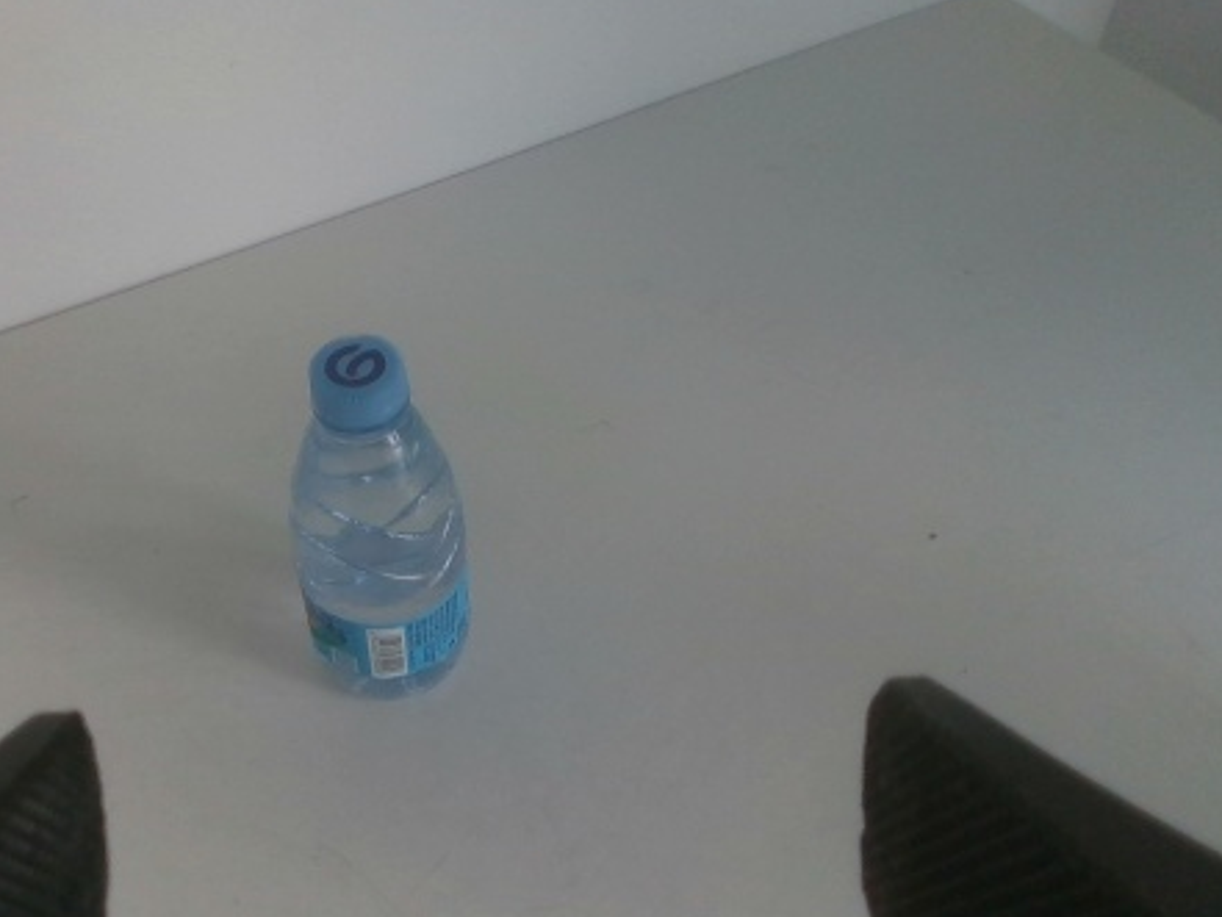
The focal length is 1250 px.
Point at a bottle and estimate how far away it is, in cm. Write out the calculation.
Pixel: (386, 544)
Edges: (293, 526), (460, 503)
Size in the image = sqrt((460 - 293)^2 + (526 - 503)^2) = 169 px
Real size ≈ 6.1 cm
Depth = focal length * real size / size in the image = 1250 * 6.1 / 169 = 45.1 cm
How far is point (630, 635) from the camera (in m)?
0.522
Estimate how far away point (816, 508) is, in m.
0.563
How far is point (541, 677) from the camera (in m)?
0.510
